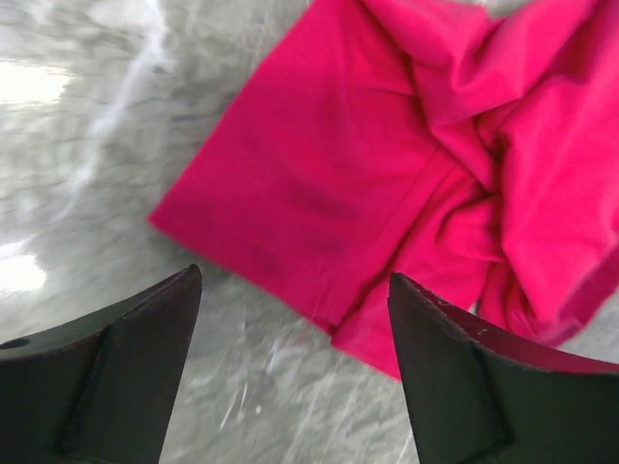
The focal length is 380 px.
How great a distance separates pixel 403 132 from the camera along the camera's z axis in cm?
20.2

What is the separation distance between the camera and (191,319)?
0.460ft

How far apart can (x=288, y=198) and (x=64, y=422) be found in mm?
132

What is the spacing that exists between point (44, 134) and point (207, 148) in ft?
0.194

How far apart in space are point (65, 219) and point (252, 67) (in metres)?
0.099

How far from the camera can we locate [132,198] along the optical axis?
0.512 feet

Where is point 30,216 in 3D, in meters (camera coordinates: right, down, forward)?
(-0.105, -0.007, 0.142)

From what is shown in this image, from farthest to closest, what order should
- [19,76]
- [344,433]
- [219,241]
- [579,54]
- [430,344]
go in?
1. [344,433]
2. [579,54]
3. [219,241]
4. [19,76]
5. [430,344]

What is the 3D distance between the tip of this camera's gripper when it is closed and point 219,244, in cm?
4.6

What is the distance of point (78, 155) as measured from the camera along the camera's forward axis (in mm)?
143

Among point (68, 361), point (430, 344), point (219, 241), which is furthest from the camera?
point (219, 241)

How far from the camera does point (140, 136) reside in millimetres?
151

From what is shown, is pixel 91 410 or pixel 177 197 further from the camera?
pixel 177 197

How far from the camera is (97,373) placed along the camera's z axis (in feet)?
0.257

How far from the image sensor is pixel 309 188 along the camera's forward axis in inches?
7.38

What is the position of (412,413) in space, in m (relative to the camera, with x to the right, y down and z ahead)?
(0.031, 0.054, 0.113)

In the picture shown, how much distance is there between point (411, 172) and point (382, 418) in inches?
6.92

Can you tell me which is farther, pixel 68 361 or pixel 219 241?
pixel 219 241

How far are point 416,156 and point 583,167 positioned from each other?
9.7 cm

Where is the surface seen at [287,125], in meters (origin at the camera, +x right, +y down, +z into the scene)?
(-0.009, -0.050, 0.173)

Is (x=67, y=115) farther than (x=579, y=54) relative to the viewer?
No

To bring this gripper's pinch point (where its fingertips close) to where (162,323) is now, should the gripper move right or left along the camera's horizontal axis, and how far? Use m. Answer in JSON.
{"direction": "left", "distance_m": 0.037}

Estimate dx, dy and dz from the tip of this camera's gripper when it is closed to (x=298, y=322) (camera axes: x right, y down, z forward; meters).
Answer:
(0.000, 0.032, 0.063)

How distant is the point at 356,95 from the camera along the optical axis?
0.184m

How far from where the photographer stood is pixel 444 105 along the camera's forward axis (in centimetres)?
17.1

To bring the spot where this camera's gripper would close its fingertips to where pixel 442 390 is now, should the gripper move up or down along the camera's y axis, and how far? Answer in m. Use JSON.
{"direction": "down", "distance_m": 0.019}
